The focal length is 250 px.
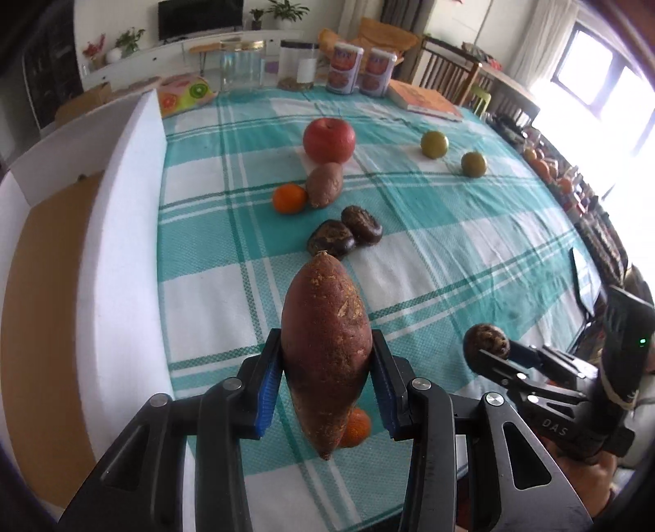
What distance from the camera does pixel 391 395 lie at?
0.072 metres

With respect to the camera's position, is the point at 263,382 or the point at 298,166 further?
the point at 298,166

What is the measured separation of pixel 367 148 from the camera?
0.352 m

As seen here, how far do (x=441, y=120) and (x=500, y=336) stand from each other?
55.7 cm

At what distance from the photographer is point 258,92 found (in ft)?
1.346

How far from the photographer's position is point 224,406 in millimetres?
63

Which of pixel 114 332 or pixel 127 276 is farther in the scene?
pixel 127 276

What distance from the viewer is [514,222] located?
347mm

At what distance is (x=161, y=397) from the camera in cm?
6.4

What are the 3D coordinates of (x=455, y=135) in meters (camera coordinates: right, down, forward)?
(0.307, -0.317, 0.471)

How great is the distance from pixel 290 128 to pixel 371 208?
19.7 cm

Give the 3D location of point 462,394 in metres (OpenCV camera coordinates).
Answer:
(0.129, 0.116, 0.190)

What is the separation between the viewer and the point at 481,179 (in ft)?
1.273

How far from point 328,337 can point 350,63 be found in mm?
549

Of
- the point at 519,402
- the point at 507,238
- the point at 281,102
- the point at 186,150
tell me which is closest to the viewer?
the point at 519,402

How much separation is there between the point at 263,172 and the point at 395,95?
1.429ft

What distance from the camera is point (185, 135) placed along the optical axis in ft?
1.018

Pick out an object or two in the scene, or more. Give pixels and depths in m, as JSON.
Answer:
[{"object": "red apple", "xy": [328, 138], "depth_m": 0.269}, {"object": "sweet potato", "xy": [326, 348], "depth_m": 0.091}, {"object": "white box", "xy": [122, 245], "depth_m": 0.130}]
